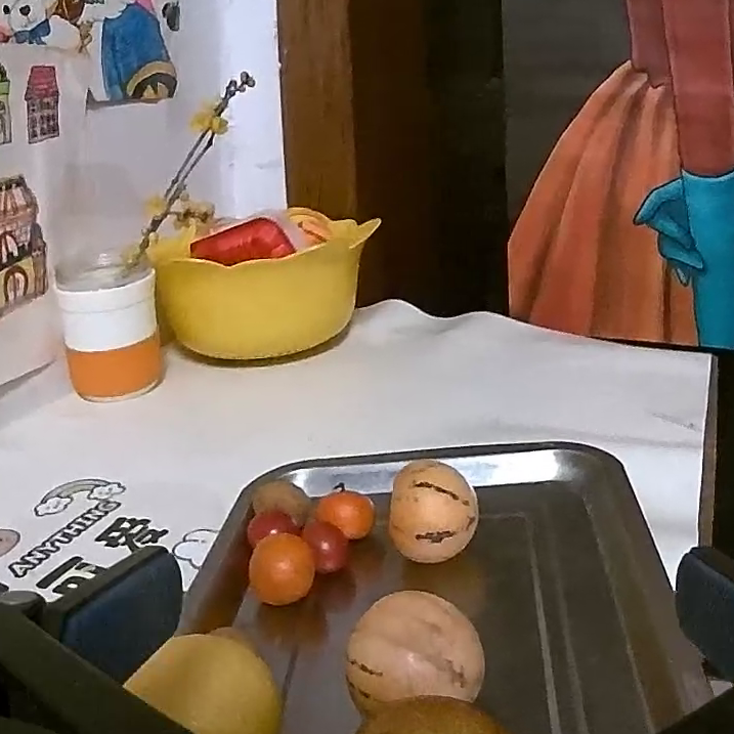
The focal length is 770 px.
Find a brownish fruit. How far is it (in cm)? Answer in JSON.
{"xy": [433, 502], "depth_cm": 33.1}
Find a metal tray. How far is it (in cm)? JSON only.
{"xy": [559, 580], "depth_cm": 32.1}
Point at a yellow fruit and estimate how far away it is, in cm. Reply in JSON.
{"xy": [206, 682], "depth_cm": 20.7}
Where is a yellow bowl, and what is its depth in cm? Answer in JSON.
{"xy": [257, 307], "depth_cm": 58.9}
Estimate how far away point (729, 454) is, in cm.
93.9
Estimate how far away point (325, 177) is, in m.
0.749
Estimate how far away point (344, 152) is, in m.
0.735
